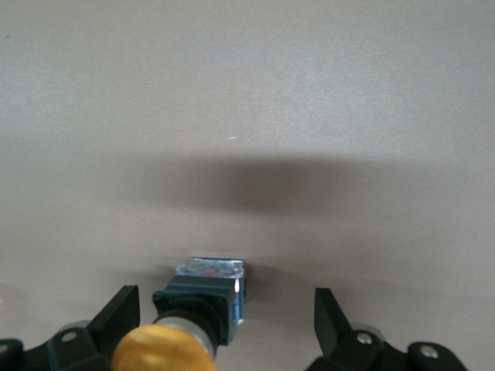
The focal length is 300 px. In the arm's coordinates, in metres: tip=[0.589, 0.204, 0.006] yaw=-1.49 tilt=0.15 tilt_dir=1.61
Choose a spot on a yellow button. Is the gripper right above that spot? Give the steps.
Yellow button: at (167, 348)
Going straight down, the gripper lands at: (229, 295)
Error right in the picture ≈ -0.007 m
Error up in the picture ≈ 0.012 m, ignoring height (the point only appears below the landing spot because of the viewpoint)
Picture right, in the arm's axes = (cos(yaw), sin(yaw)) = (cos(-1.49), sin(-1.49)) = (0.081, -0.997)
Picture up, in the arm's axes = (-sin(yaw), cos(yaw)) = (0.997, 0.081)
Move = error right · picture right + error up · picture up = -0.007 · (0.081, -0.997) + 0.012 · (0.997, 0.081) = (0.011, 0.008) m
New position = tip + move = (0.589, 0.204) + (0.011, 0.008) = (0.600, 0.212) m
Length of the move = √(0.011² + 0.008²) = 0.014 m
Lined up (within 0.02 m)? 0.014 < 0.02, so yes
